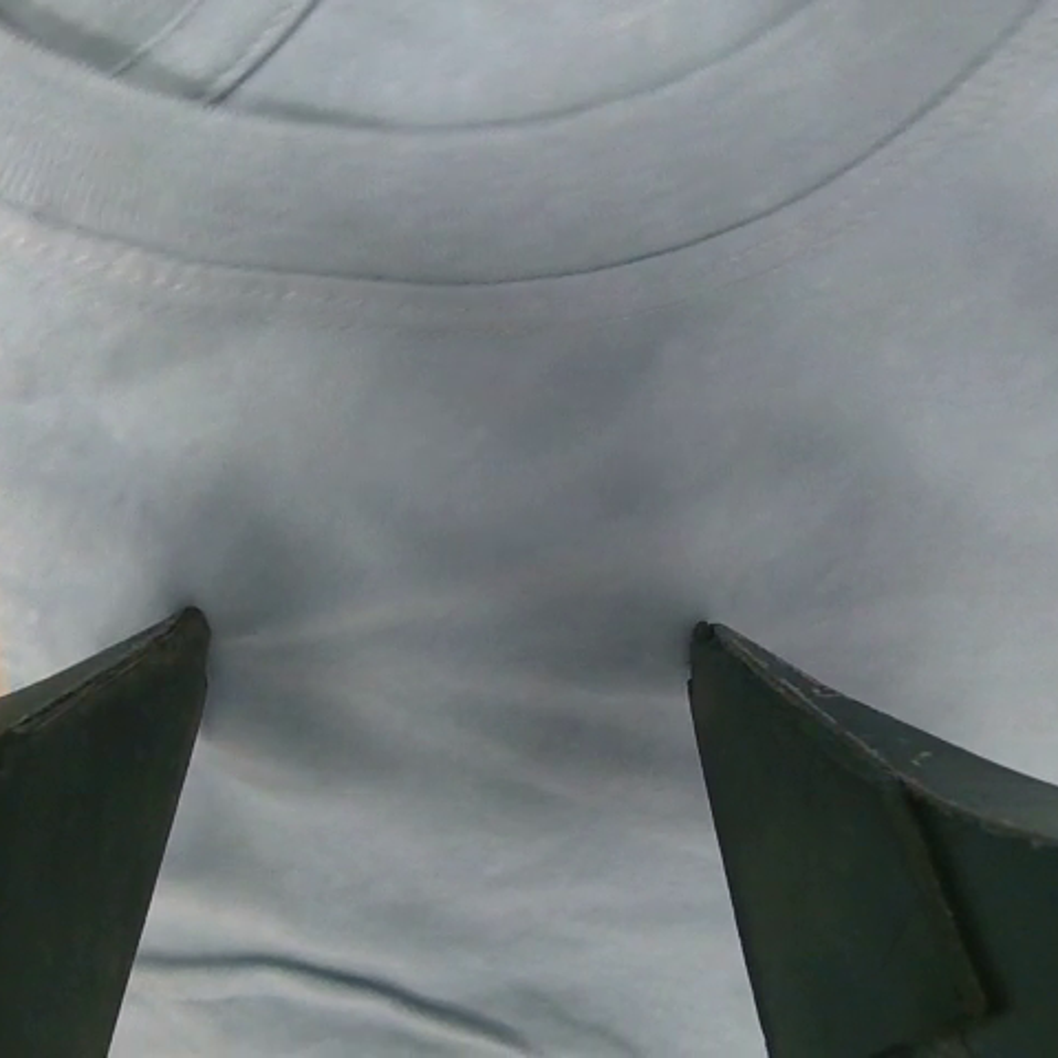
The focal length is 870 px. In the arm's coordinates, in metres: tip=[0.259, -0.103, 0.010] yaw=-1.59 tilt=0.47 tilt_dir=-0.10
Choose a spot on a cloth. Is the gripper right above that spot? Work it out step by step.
Cloth: pixel (783, 336)
Going straight down, the gripper lands at: (445, 627)
Error right in the picture: about 0.051 m
Error up in the picture: about 0.052 m
Picture right, in the arm's axes = (cos(yaw), sin(yaw)) = (cos(-1.59), sin(-1.59)) = (-0.019, -1.000)
Picture up, in the arm's axes = (-sin(yaw), cos(yaw)) = (1.000, -0.019)
Move = error right * picture right + error up * picture up = 0.051 * (-0.019, -1.000) + 0.052 * (1.000, -0.019) = (0.051, -0.052) m
Target = tip + move = (0.259, -0.103) + (0.051, -0.052) = (0.310, -0.155) m
Length of the move = sqrt(0.051^2 + (-0.052)^2) = 0.073 m
Lined up (within 0.02 m)? 0.073 >= 0.02, so no
